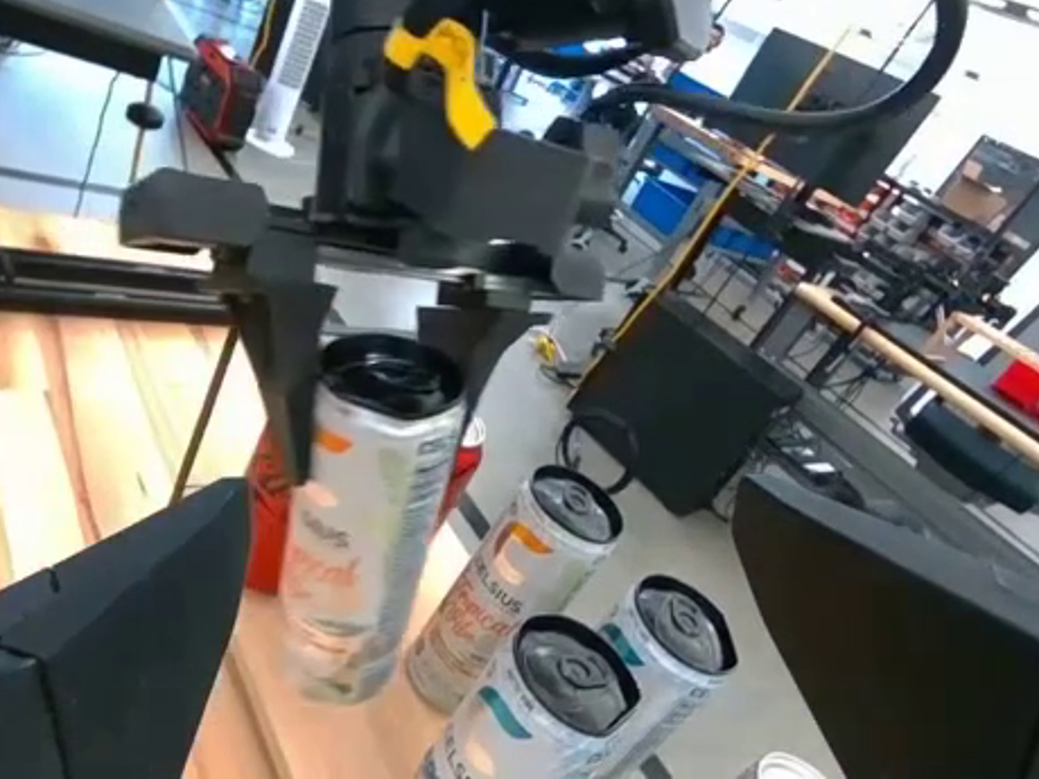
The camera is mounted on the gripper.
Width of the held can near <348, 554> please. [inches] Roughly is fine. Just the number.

2

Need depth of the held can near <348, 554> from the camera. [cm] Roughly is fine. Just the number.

27

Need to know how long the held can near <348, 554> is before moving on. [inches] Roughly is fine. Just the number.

6

